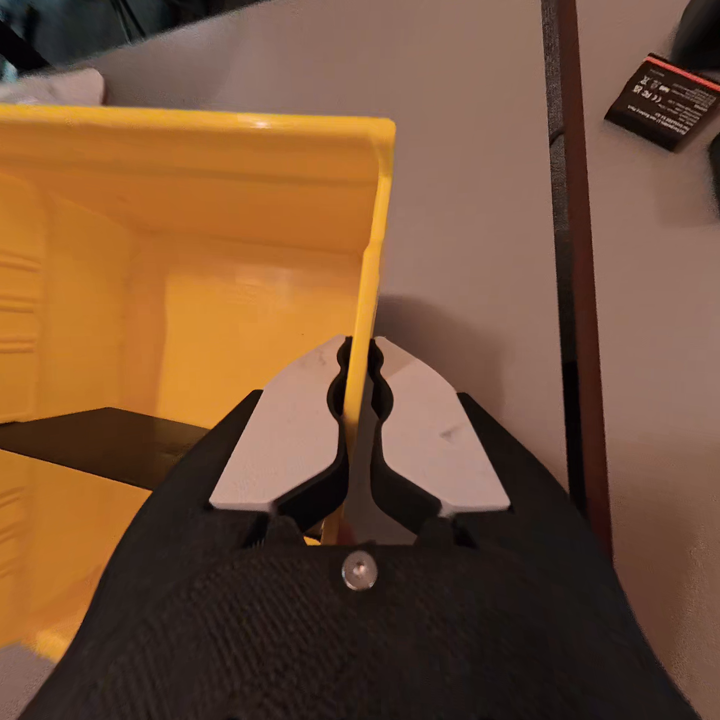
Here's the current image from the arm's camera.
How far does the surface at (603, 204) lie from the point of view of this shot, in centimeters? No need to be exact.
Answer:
The camera is 21 centimeters from the surface at (603, 204).
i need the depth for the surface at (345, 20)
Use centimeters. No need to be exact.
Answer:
The surface at (345, 20) sits about 28 centimeters away.
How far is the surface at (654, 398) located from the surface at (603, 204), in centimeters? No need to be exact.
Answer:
I get 13 centimeters.
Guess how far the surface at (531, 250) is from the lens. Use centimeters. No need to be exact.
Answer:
The surface at (531, 250) sits about 21 centimeters away.
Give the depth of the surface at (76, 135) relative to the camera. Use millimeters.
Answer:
It's about 124 millimeters away.
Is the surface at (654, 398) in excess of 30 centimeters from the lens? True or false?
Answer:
false
